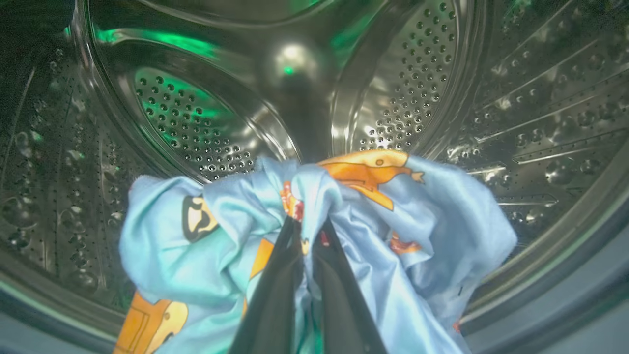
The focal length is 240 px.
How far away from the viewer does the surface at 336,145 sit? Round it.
Estimated at 0.36 m.

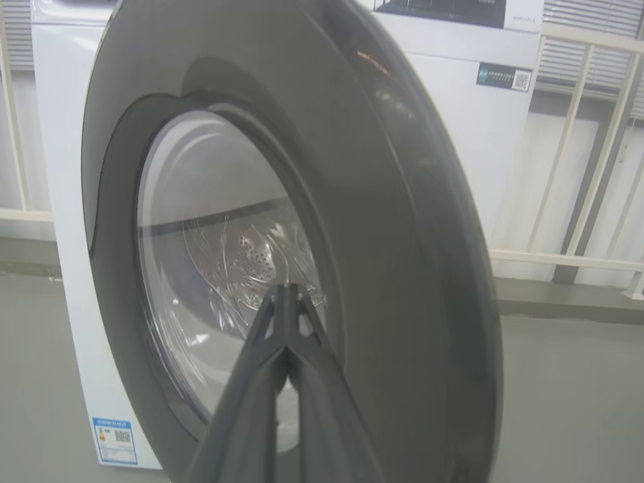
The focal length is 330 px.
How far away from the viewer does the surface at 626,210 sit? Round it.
Estimated at 1.43 m.

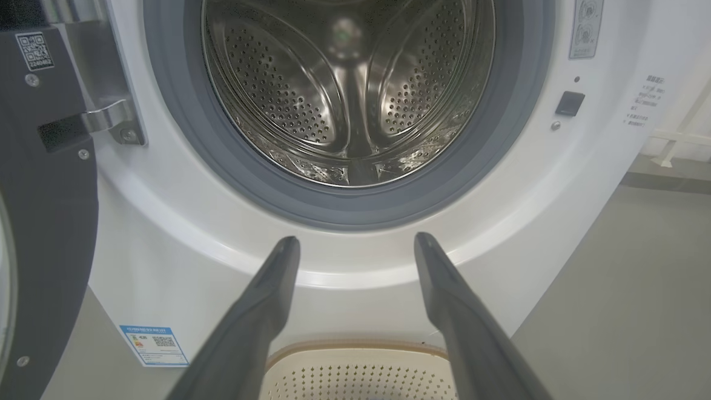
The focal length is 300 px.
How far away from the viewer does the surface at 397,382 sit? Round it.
Estimated at 0.43 m.

